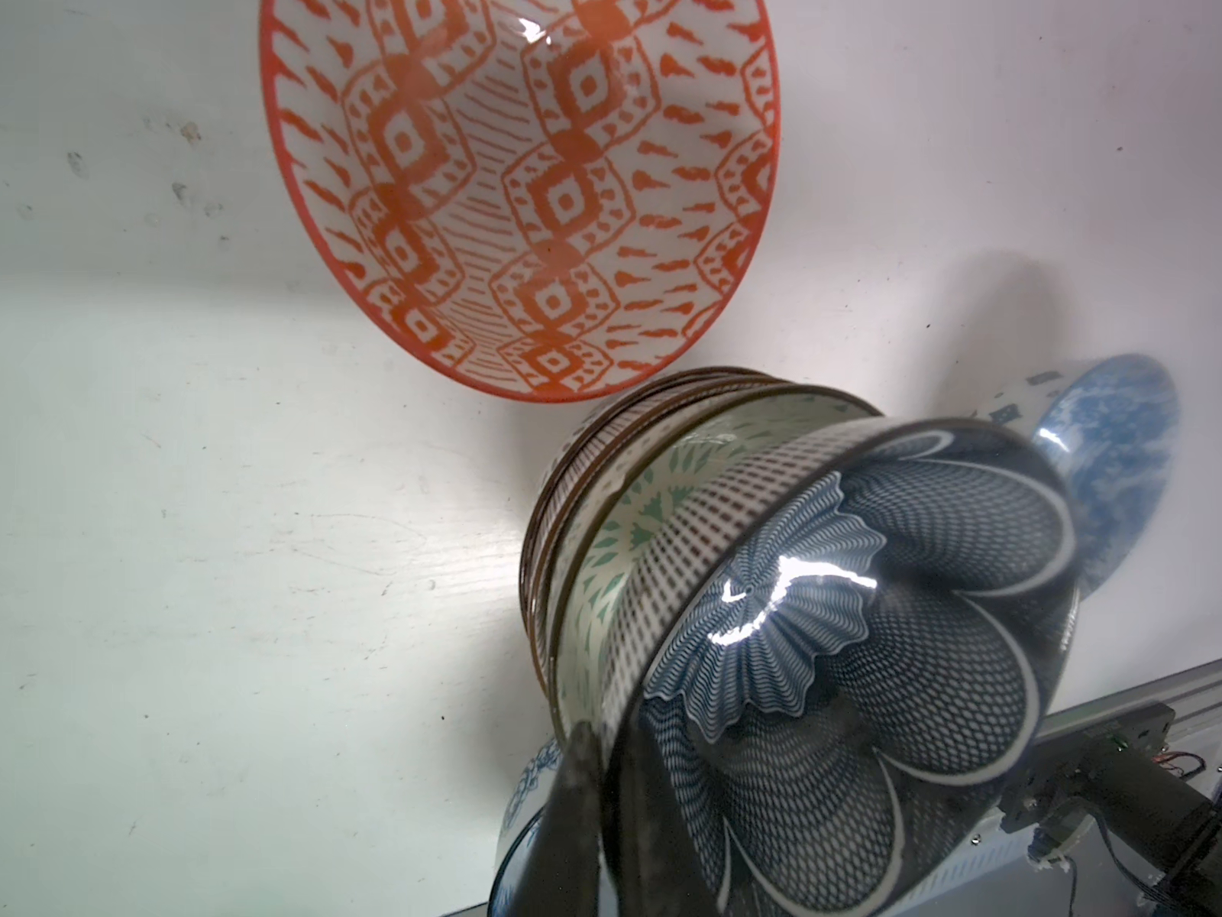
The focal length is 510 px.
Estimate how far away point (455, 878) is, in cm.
24.2
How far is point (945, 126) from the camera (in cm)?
21.7
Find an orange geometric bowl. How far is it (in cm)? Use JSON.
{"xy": [526, 154], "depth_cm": 15.9}
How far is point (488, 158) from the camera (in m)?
0.15
